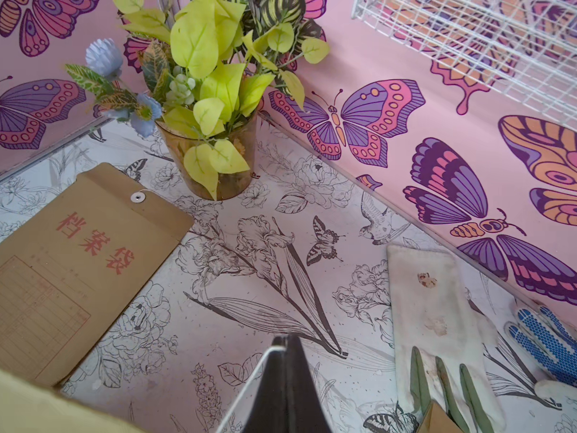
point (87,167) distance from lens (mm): 475
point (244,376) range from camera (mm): 354
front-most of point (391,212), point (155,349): point (155,349)
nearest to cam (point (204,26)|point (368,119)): point (204,26)
